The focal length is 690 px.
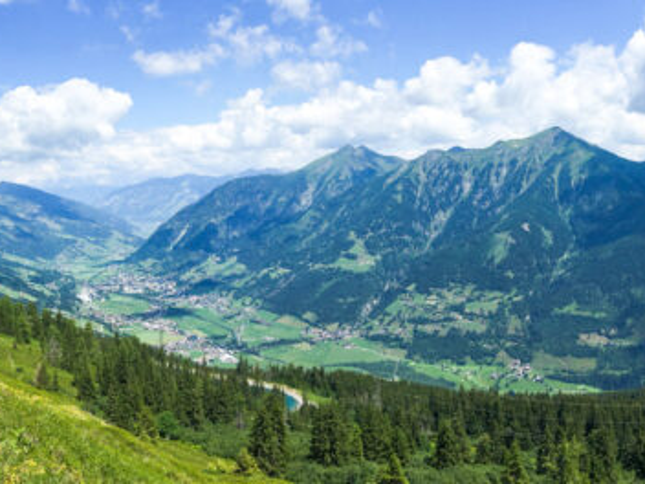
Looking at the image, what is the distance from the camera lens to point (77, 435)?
124ft

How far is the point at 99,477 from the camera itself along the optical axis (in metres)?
31.9

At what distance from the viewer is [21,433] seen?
3095cm

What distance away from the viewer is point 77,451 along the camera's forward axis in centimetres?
3468

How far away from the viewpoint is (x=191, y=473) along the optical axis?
51403mm

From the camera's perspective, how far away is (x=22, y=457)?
28.8 meters

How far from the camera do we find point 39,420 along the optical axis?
36.3 metres

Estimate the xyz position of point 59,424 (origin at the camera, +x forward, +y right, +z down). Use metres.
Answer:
(38.24, -12.16, 9.08)

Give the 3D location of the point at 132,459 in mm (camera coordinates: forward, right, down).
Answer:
(41956, -9644, 12124)

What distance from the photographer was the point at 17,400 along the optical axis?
133 feet

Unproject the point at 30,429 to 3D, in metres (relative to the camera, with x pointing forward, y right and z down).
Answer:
(33.33, -11.73, 8.08)

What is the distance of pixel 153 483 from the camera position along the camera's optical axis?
120 ft
